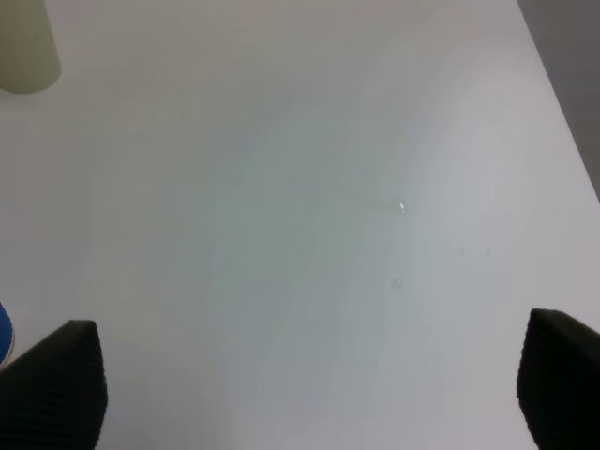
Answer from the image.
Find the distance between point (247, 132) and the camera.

47.1 centimetres.

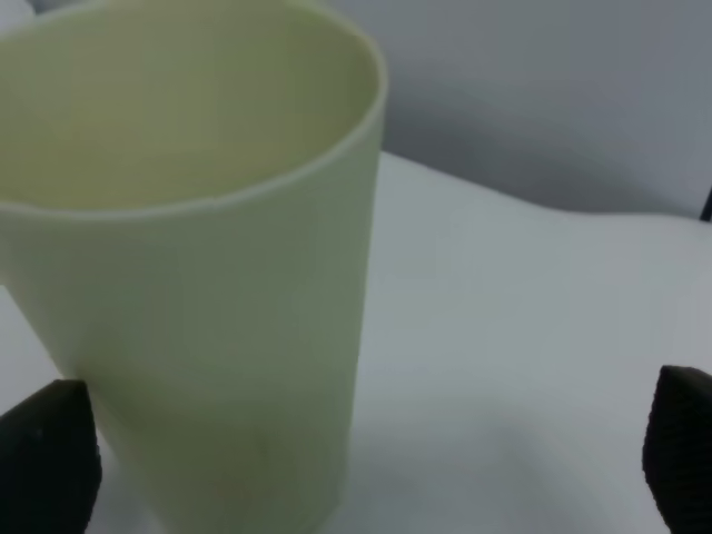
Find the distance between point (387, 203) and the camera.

26.0 centimetres.

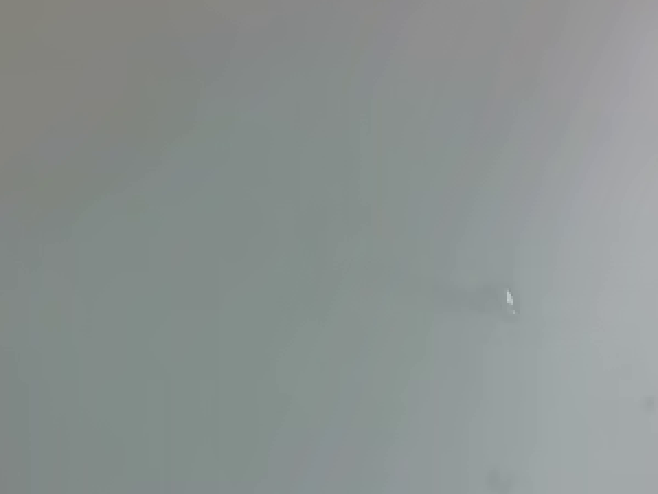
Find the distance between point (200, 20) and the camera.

51.6 centimetres.

